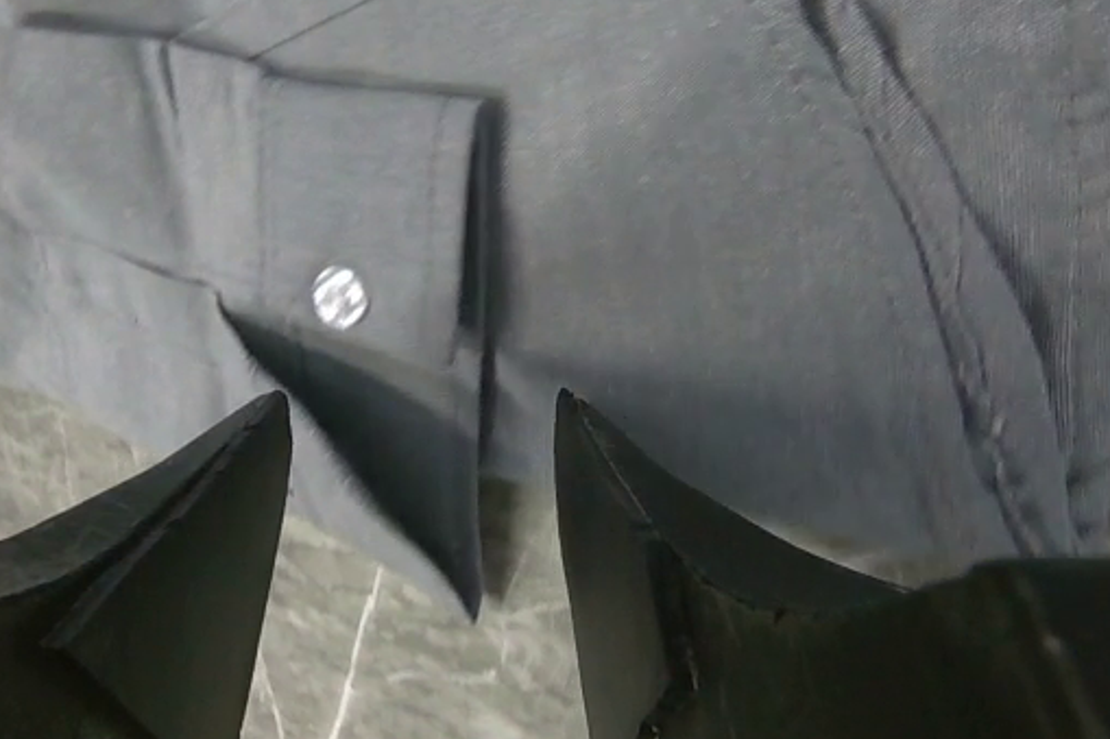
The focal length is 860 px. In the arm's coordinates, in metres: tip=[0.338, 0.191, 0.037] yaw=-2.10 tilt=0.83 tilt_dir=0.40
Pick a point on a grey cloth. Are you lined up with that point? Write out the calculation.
Grey cloth: at (788, 40)
Spot straight below the gripper: (505, 366)
Error right in the image: about 0.045 m
Error up in the image: about 0.064 m
Image right, in the arm's axes = (cos(yaw), sin(yaw)) = (cos(-2.10), sin(-2.10)) = (-0.505, -0.863)
Image up, in the arm's axes = (-sin(yaw), cos(yaw)) = (0.863, -0.505)
Move = error right * image right + error up * image up = 0.045 * (-0.505, -0.863) + 0.064 * (0.863, -0.505) = (0.033, -0.071) m
New position = tip + move = (0.338, 0.191) + (0.033, -0.071) = (0.371, 0.120) m
Distance to move = sqrt(0.033^2 + (-0.071)^2) = 0.078 m
Lined up (within 0.02 m)? 0.078 >= 0.02, so no
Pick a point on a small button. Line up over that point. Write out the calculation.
Small button: at (336, 293)
Spot straight below the gripper: (505, 366)
Error right in the image: about -0.042 m
Error up in the image: about 0.005 m
Image right, in the arm's axes = (cos(yaw), sin(yaw)) = (cos(-2.10), sin(-2.10)) = (-0.505, -0.863)
Image up, in the arm's axes = (-sin(yaw), cos(yaw)) = (0.863, -0.505)
Move = error right * image right + error up * image up = -0.042 * (-0.505, -0.863) + 0.005 * (0.863, -0.505) = (0.026, 0.034) m
New position = tip + move = (0.338, 0.191) + (0.026, 0.034) = (0.364, 0.225) m
Distance to move = sqrt(0.026^2 + 0.034^2) = 0.043 m
Already lined up (within 0.02 m)? 0.043 >= 0.02, so no
